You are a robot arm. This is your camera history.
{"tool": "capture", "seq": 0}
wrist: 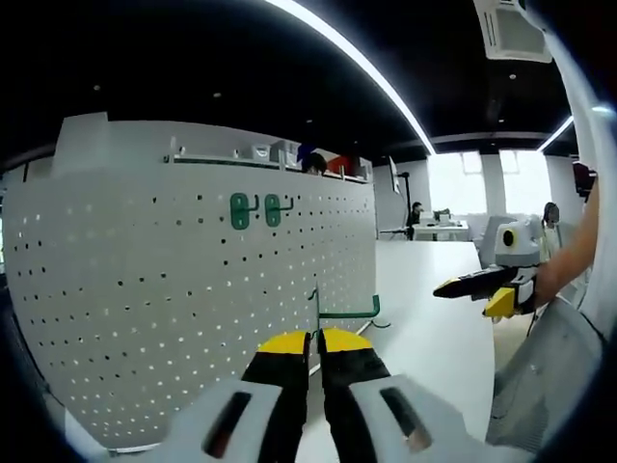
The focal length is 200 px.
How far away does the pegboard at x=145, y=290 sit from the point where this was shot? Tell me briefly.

5.9 inches, roughly.

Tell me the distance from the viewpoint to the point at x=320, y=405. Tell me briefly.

It's 9.9 inches away.

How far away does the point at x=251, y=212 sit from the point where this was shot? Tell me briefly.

Close to 9.8 inches.

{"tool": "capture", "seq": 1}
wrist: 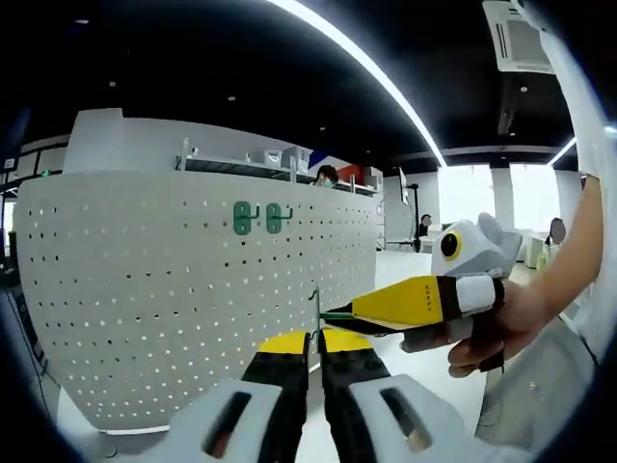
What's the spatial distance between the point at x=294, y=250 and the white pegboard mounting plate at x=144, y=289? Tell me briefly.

My estimate is 9.0 inches.

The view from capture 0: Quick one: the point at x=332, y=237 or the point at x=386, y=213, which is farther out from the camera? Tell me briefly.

That would be the point at x=386, y=213.

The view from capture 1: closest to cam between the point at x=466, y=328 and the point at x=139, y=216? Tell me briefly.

The point at x=466, y=328, by the look of it.

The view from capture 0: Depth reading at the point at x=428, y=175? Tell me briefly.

About 184.2 inches from the camera.

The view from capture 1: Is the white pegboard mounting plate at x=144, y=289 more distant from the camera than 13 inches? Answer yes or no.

No

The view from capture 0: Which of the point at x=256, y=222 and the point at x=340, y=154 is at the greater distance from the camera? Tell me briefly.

The point at x=340, y=154 lies farther out.

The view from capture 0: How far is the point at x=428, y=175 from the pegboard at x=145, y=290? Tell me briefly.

That's roughly 231.2 inches.

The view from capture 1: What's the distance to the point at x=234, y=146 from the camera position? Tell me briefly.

The camera is 105.4 inches from the point at x=234, y=146.

